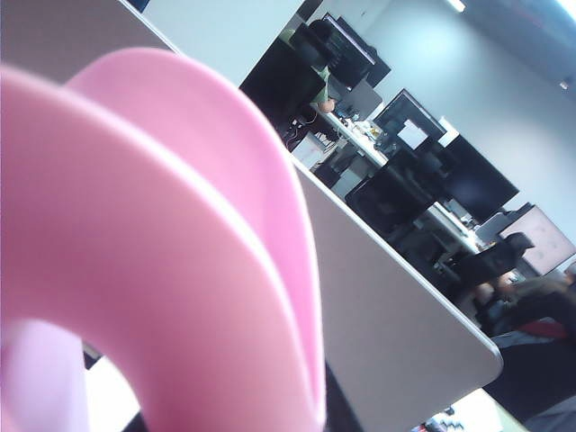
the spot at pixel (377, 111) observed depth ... 3066 millimeters.
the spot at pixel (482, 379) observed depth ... 531 millimeters.
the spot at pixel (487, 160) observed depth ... 2526 millimeters.
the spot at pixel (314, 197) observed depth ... 500 millimeters.
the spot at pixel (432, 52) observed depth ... 3533 millimeters.
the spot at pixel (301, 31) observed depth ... 2392 millimeters.
